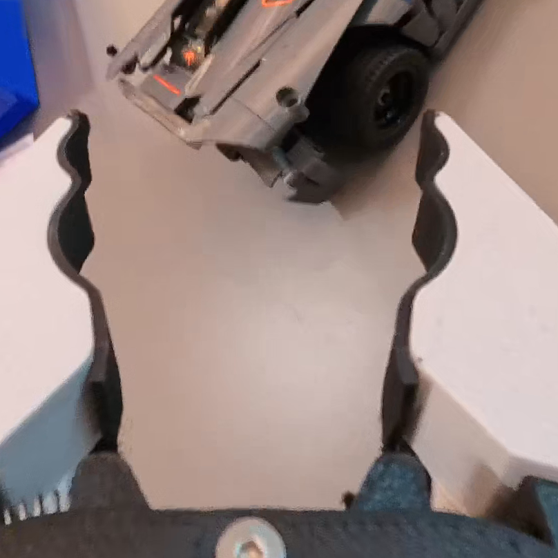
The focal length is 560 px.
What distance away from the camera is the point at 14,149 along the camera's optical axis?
0.377m

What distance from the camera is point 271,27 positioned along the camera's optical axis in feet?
0.647

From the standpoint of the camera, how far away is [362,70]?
210 millimetres

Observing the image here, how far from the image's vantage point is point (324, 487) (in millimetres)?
235

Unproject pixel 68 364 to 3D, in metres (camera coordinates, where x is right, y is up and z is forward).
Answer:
(-0.027, -0.010, 0.073)

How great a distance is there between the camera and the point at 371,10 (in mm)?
199

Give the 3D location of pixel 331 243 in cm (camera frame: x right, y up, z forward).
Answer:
(2.3, 1.8, 25.1)

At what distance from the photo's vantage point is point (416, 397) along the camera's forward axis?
2.92 inches

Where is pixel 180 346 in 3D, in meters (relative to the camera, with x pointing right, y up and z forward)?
(-0.048, -0.030, 0.281)

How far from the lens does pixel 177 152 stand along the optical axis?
30.7 centimetres

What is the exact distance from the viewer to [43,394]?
0.228 ft

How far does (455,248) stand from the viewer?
0.091 metres

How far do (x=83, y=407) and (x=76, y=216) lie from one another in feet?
0.133
